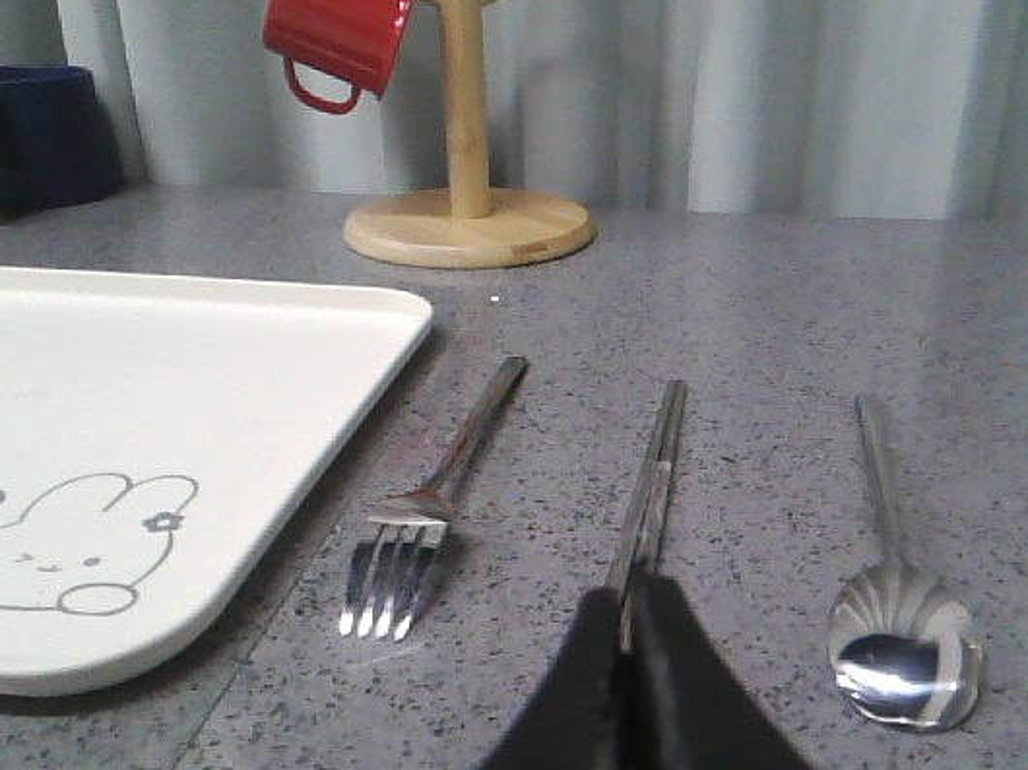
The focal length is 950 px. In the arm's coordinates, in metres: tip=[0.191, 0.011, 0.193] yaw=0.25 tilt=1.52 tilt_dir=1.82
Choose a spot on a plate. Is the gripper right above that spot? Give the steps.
Plate: at (179, 406)
Spot straight below the gripper: below the image
Error right in the image ≈ -0.168 m
Error up in the image ≈ 0.235 m
Image right, in the arm's axes = (cos(yaw), sin(yaw)) = (cos(0.25), sin(0.25)) = (0.969, 0.247)
Image up, in the arm's axes = (-sin(yaw), cos(yaw)) = (-0.247, 0.969)
Move = error right × image right + error up × image up = -0.168 × (0.969, 0.247) + 0.235 × (-0.247, 0.969) = (-0.221, 0.186) m
Target = tip + move = (0.191, 0.011) + (-0.221, 0.186) = (-0.030, 0.197) m
Distance to move = √((-0.221)² + 0.186²) = 0.289 m
Lined up (within 0.02 m)? 0.289 ≥ 0.02, so no
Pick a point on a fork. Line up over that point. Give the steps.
Fork: at (385, 590)
Spot straight below the gripper: below the image
Error right in the image ≈ -0.068 m
Error up in the image ≈ 0.127 m
Image right, in the arm's axes = (cos(yaw), sin(yaw)) = (cos(0.25), sin(0.25)) = (0.969, 0.247)
Image up, in the arm's axes = (-sin(yaw), cos(yaw)) = (-0.247, 0.969)
Move = error right × image right + error up × image up = -0.068 × (0.969, 0.247) + 0.127 × (-0.247, 0.969) = (-0.097, 0.106) m
Target = tip + move = (0.191, 0.011) + (-0.097, 0.106) = (0.094, 0.117) m
Distance to move = √((-0.097)² + 0.106²) = 0.144 m
Lined up before moving (within 0.02 m)? 0.144 ≥ 0.02, so no
